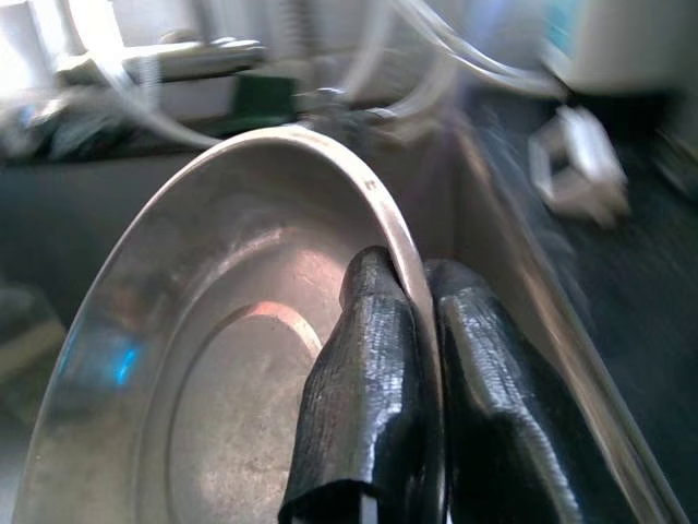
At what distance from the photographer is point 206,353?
0.182 metres

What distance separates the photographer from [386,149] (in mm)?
271

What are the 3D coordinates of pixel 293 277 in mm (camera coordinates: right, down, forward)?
(-20, 7, 157)

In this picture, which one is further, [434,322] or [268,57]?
[268,57]

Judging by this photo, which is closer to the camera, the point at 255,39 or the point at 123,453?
the point at 123,453

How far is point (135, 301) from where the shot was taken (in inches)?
7.61

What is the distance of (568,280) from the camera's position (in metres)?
0.186

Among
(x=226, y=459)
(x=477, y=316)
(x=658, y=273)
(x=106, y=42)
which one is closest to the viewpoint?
(x=477, y=316)

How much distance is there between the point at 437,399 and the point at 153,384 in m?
0.167

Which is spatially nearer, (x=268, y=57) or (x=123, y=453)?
(x=123, y=453)

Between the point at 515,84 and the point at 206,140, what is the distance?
0.251 metres

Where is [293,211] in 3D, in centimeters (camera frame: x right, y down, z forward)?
(-1.9, -1.7, 15.2)

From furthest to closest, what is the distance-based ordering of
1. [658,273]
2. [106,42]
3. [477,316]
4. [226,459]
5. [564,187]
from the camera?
[106,42] > [564,187] > [658,273] > [226,459] > [477,316]

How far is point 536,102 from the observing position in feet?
1.079

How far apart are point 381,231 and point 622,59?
258mm

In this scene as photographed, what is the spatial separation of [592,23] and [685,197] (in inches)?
4.70

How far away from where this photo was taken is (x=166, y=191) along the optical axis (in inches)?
6.78

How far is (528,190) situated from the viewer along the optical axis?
9.86 inches

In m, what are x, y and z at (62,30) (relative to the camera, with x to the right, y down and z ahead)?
(-0.244, -0.195, 0.367)

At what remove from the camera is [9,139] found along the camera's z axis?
39.7 cm

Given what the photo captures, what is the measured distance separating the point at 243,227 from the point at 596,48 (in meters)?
0.246

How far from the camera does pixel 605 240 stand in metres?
0.205
